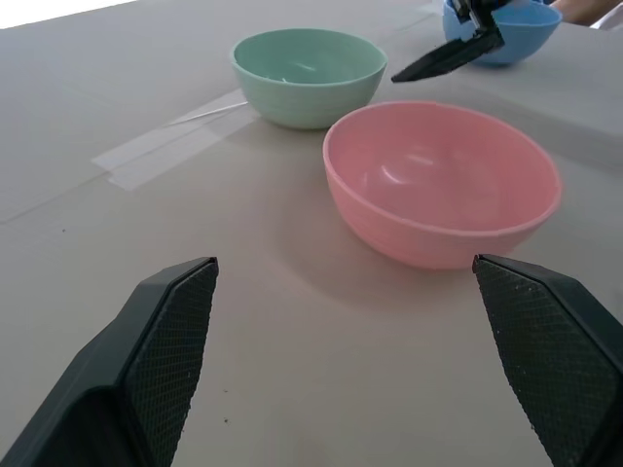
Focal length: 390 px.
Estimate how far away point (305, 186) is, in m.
0.281
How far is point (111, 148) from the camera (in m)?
0.316
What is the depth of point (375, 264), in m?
0.231
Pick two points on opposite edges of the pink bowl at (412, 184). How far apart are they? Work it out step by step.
Physical span: about 12.7 cm
Endpoints: (328, 184), (561, 184)
Span in the image = 561 - 328 = 233 px
